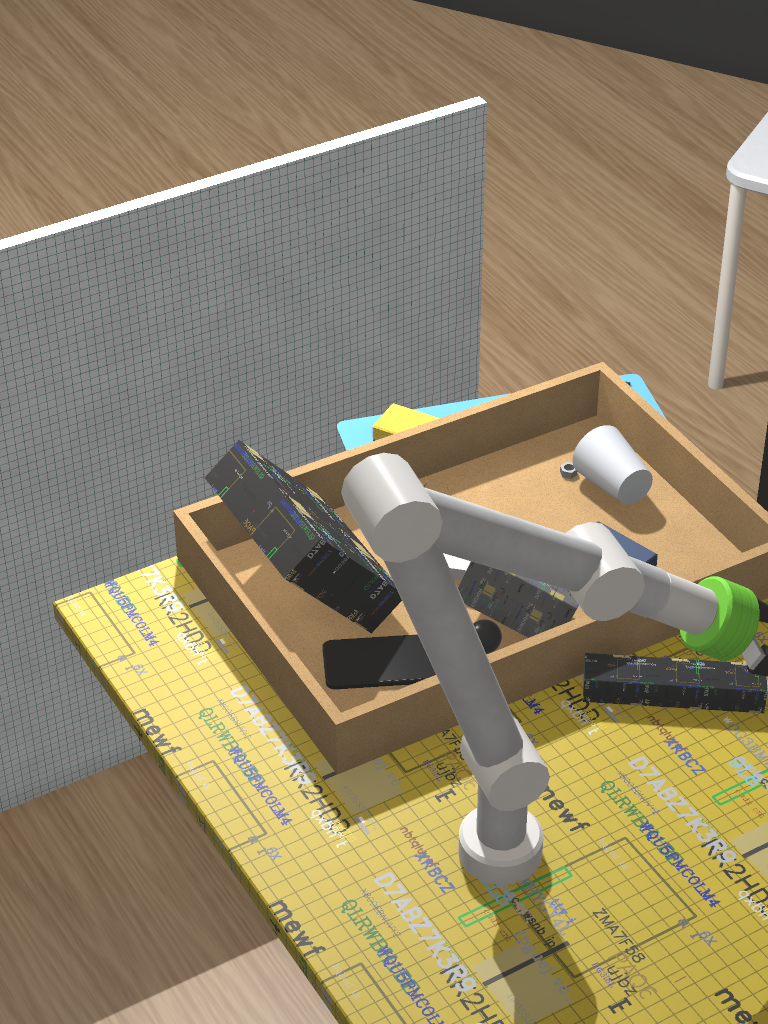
<question>20 feet — is the spot at pixel x=231, y=526 closer than that to the camera? Answer yes or no.</question>
<answer>yes</answer>
<question>10 feet — is the phone near x=375, y=662 closer than that to the camera? Answer yes or no.</question>
<answer>yes</answer>
<question>5.8 feet — is the ball near x=488, y=634 closer than that to the camera? Answer yes or no.</question>
<answer>no</answer>
<question>20 feet — is the spot at pixel x=269, y=550 closer than that to the camera? Answer yes or no.</question>
<answer>yes</answer>
<question>6 feet — is the spot at pixel x=15, y=908 closer than that to the camera? Answer yes or no.</question>
<answer>no</answer>
